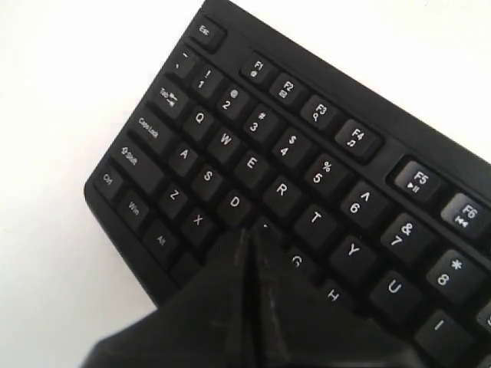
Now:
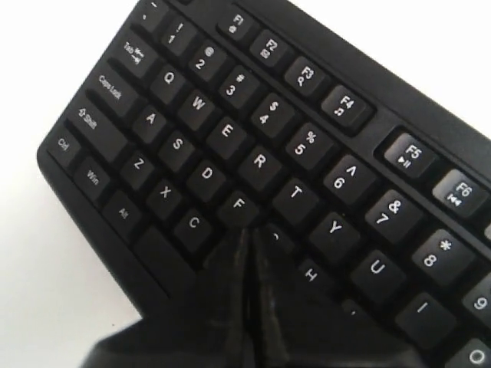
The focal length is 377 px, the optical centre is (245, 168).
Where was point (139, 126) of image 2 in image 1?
[174, 161]
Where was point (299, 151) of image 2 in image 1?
[317, 179]
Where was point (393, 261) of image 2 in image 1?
[408, 281]
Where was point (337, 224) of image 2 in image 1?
[355, 246]
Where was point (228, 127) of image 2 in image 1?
[252, 160]
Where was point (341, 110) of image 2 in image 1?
[353, 142]
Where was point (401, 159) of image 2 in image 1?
[410, 185]
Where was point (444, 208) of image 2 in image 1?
[453, 230]
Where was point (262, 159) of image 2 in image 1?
[284, 188]
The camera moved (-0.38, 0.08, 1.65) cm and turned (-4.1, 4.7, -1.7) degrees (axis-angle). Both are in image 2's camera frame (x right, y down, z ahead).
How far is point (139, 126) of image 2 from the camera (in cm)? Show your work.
In image 1: (174, 161)
Lens distortion: small
With the camera's turn undone = (174, 161) rotated by (4.1, -4.7, 1.7) degrees = (142, 131)
Shift in y = 131 − 126 = 5 px, too small to triangulate
Depth by eye ≈ 17.3 cm
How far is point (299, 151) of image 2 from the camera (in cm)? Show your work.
In image 1: (317, 179)
Lens distortion: small
With the camera's turn undone = (317, 179) rotated by (4.1, -4.7, 1.7) degrees = (285, 154)
Shift in x = 285 − 299 = -14 px
Pixels from centre = 285 − 245 = 40 px
Depth = (focal length × move right − pixels from centre × move ahead) / shift = (377 × (-0.38) − 40 × 1.65) / (-14) = (-143.26 − 66) / (-14) = -209.26 / (-14) = 14.9 cm
